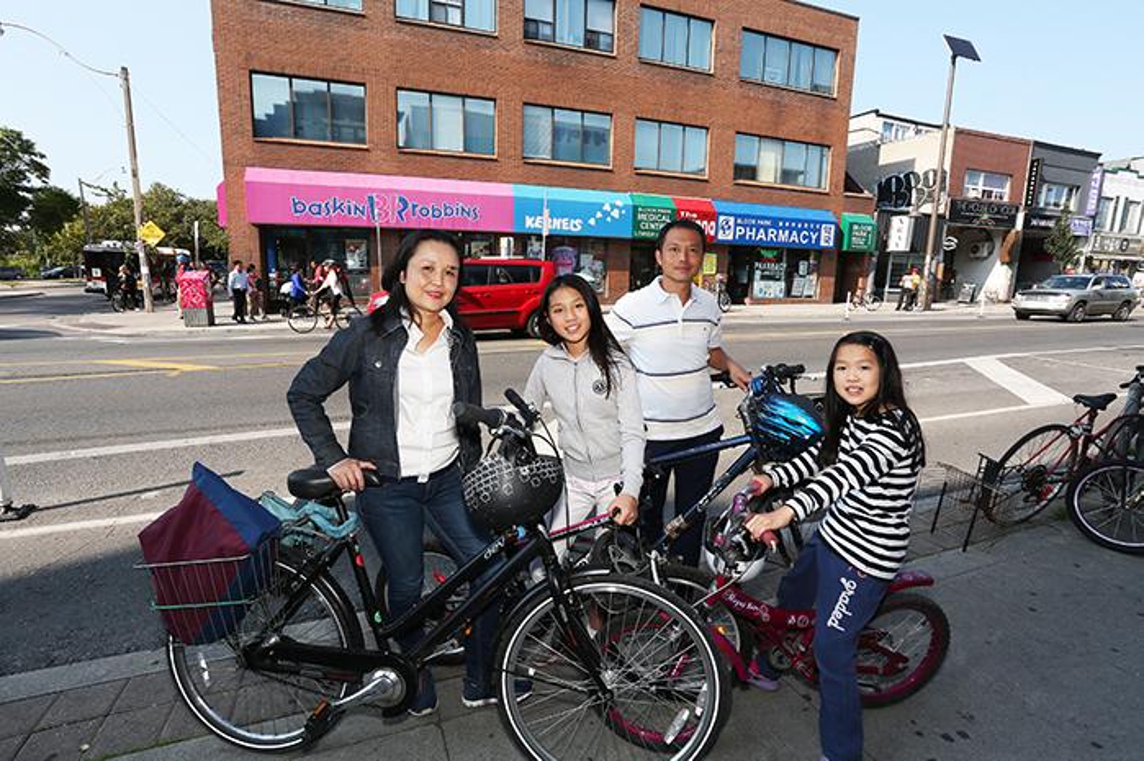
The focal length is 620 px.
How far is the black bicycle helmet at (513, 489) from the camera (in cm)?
214.8
